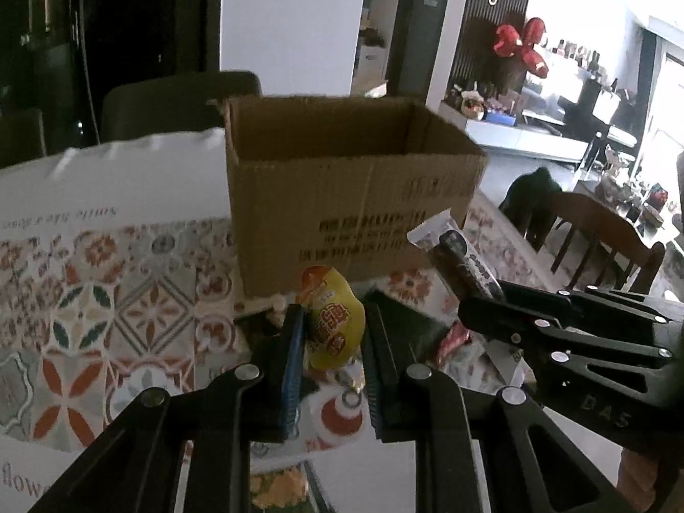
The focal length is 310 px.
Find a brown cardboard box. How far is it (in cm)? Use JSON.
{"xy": [331, 180], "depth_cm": 22.6}
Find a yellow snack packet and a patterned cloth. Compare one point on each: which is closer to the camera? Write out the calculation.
Yellow snack packet: at (336, 311), depth ≈ 11.3 cm
Patterned cloth: at (81, 330), depth ≈ 23.3 cm
Compare the depths: 11.3 < 23.3
Closer to the camera: yellow snack packet
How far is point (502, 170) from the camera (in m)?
2.360
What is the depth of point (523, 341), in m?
0.115
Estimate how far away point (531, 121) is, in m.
2.412
